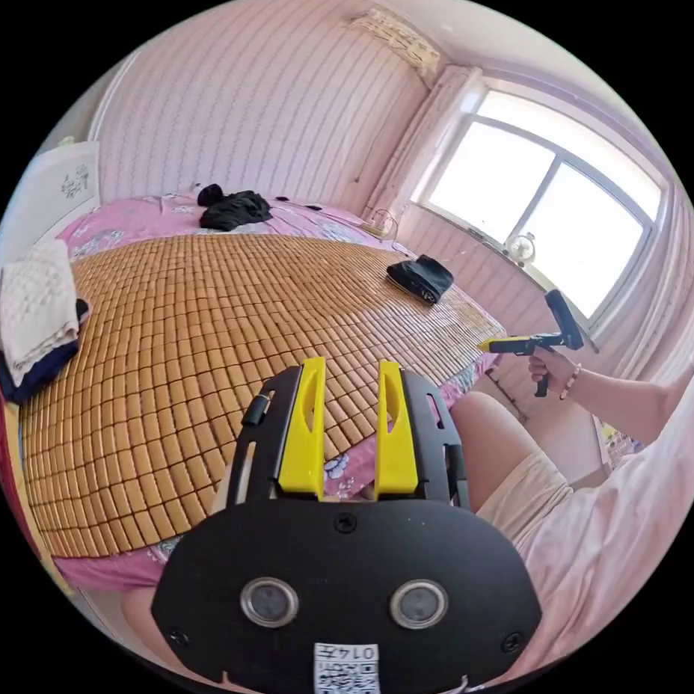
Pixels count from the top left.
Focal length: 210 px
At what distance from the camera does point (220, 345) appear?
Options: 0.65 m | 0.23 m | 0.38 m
0.38 m
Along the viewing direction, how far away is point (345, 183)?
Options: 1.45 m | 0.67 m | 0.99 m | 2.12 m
2.12 m
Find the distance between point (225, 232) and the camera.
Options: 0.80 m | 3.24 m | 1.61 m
0.80 m
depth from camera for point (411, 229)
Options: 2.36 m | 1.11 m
2.36 m
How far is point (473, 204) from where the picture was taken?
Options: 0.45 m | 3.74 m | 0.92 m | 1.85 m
1.85 m
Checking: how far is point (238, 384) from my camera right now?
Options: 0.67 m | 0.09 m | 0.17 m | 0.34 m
0.34 m
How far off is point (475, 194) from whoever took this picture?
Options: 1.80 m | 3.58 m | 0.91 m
1.80 m
